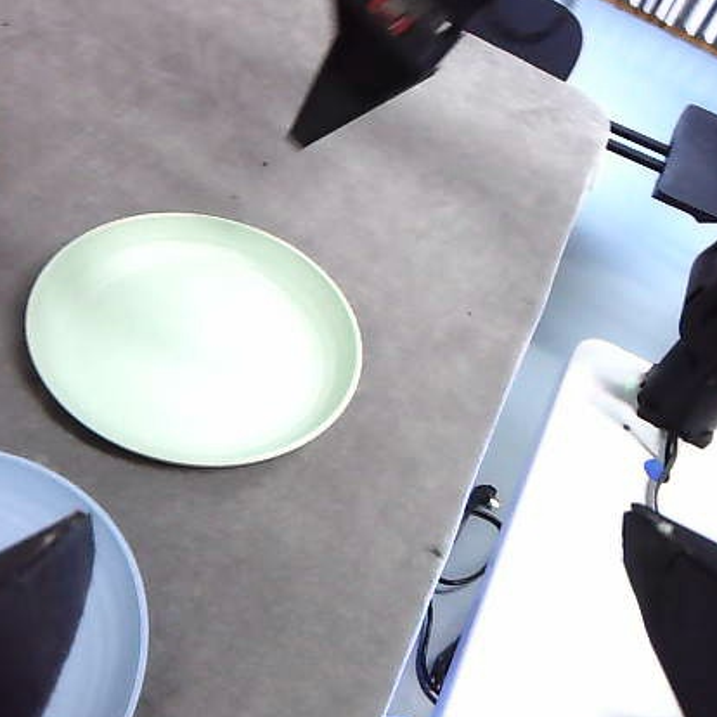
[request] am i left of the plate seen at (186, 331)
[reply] No
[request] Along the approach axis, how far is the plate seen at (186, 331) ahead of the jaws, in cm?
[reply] 37
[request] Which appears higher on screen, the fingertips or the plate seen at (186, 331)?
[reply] The plate seen at (186, 331)
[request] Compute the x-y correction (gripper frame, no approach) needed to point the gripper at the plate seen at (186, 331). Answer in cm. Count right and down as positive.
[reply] [-11, 8]
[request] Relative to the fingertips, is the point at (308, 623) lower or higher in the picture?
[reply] Lower
